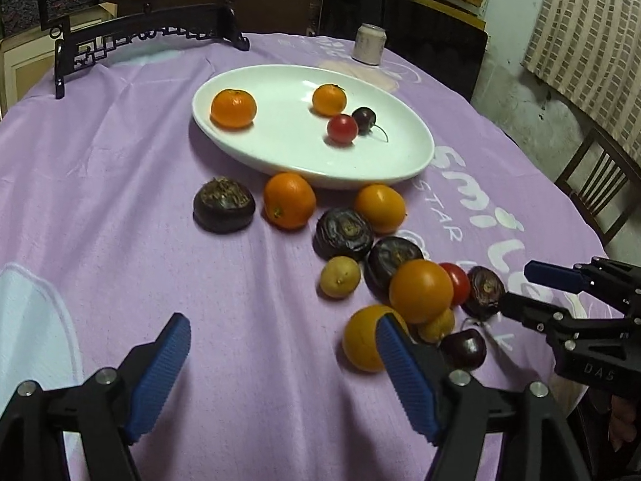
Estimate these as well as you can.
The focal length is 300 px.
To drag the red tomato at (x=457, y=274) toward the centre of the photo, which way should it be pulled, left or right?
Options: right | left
left
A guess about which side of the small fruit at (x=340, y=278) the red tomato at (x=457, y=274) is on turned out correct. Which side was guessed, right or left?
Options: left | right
right
